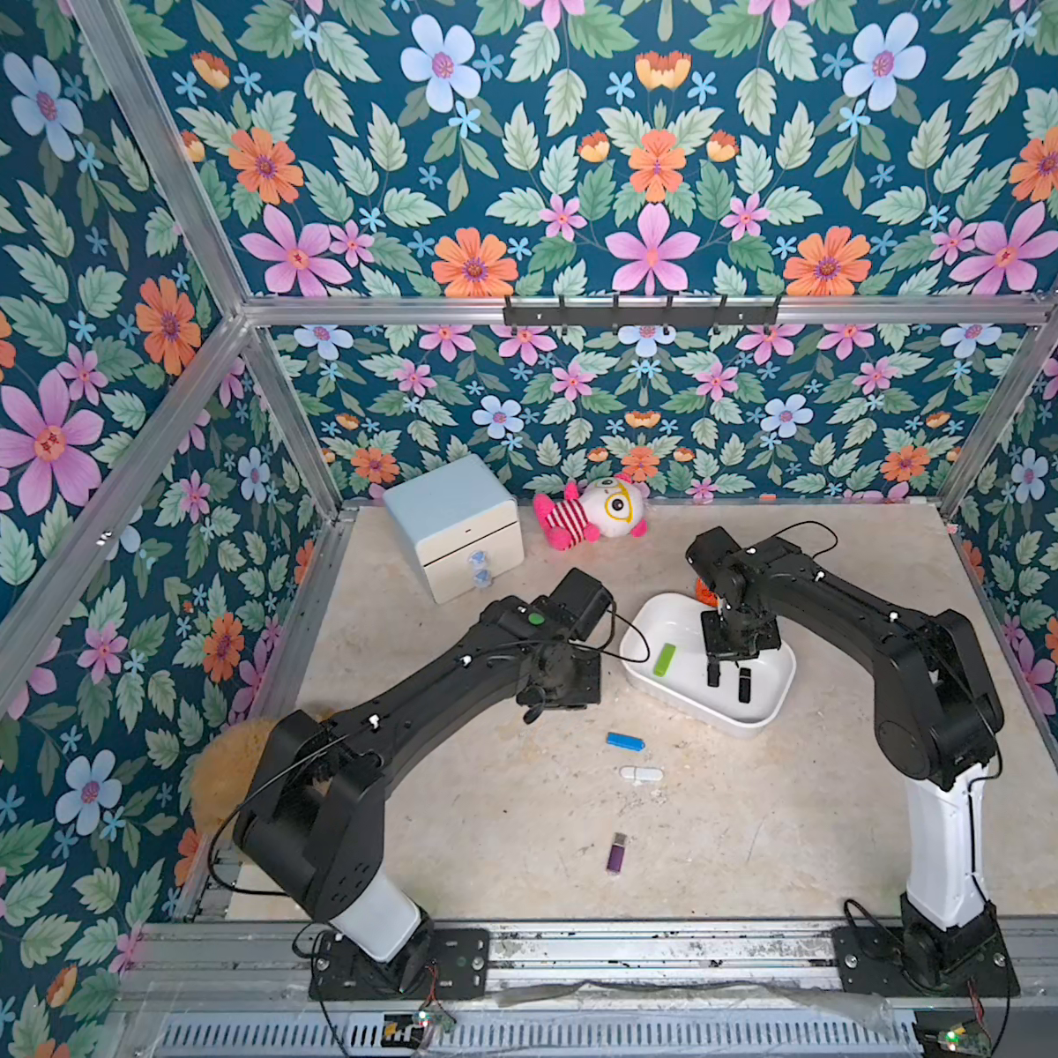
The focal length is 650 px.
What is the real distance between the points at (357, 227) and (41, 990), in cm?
94.1
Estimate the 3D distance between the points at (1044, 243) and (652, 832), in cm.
96.2
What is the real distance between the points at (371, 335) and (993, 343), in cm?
97.2
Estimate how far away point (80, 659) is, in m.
0.70
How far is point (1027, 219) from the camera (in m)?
0.87
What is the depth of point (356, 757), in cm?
45.6
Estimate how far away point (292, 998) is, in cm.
73.5
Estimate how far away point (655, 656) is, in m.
1.01
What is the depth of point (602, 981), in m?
0.74
